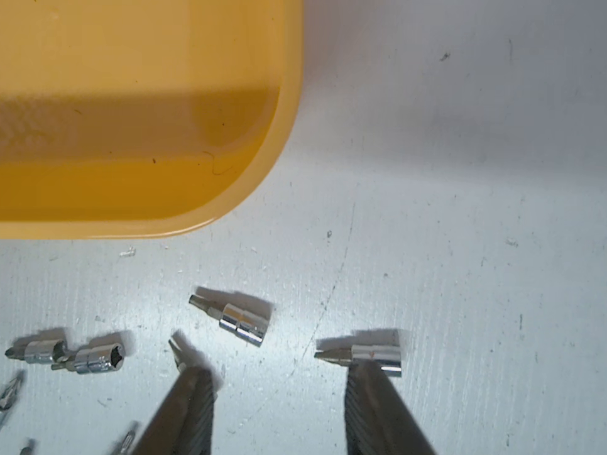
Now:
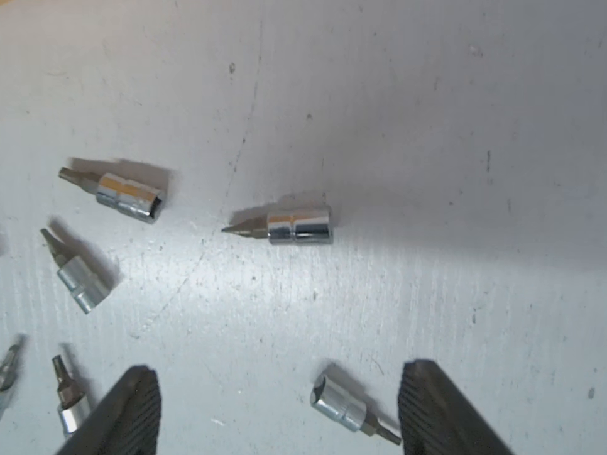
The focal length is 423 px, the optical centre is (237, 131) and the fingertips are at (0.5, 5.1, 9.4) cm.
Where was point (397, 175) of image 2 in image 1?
[451, 325]
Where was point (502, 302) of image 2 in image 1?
[530, 431]
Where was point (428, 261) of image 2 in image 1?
[473, 393]
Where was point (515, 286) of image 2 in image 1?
[540, 420]
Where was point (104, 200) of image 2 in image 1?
[225, 325]
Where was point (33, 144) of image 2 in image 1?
[167, 272]
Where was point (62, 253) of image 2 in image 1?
[181, 359]
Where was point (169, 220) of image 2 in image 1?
[270, 343]
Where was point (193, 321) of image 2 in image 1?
[281, 424]
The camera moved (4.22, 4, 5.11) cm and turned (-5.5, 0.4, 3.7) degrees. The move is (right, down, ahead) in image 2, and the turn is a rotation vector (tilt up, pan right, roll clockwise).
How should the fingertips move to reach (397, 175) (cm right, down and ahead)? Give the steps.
Match in image 1: (451, 325)
Lens distortion: small, but non-square pixels can throw off triangulation
Depth by eye ≈ 13.5 cm
Right of the camera = (x - centre x) · depth / focal length = (397 - 237) · 13.5 / 423 = 5.1 cm
Down from the camera = (y - centre y) · depth / focal length = (175 - 131) · 13.5 / 423 = 1.4 cm
Offset = (right, down, depth) - fingertips = (5.1, 1.4, 13.5) - (0.5, 5.1, 9.4) = (4.6, -3.7, 4.1) cm
Between the fingers? no
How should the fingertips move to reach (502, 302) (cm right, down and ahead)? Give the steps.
Match in image 1: (530, 431)
Lens distortion: small, but non-square pixels can throw off triangulation
Depth by eye ≈ 13.6 cm
Right of the camera ≈ 8.5 cm
Down from the camera ≈ 5.1 cm
Offset = (right, down, depth) - fingertips = (8.5, 5.1, 13.6) - (0.5, 5.1, 9.4) = (8.0, 0.0, 4.2) cm
Between the fingers? no
